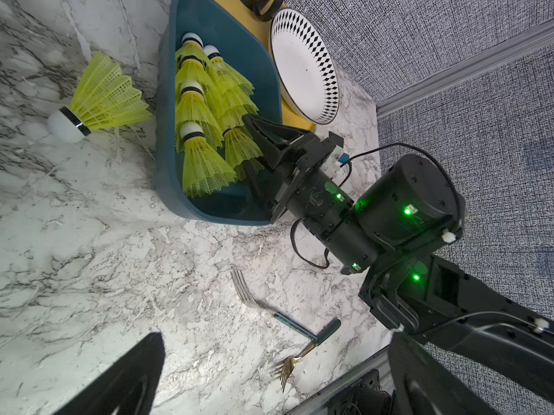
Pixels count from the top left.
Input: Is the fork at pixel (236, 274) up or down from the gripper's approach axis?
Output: down
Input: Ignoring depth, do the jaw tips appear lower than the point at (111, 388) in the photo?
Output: no
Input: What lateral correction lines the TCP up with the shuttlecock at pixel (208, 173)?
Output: 0.069 m left
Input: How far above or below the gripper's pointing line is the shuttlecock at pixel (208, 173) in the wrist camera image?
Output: 0.008 m up
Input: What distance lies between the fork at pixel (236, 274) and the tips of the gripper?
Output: approximately 0.229 m
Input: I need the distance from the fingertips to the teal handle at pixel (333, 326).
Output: approximately 0.414 m
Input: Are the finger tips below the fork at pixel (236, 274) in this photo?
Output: yes
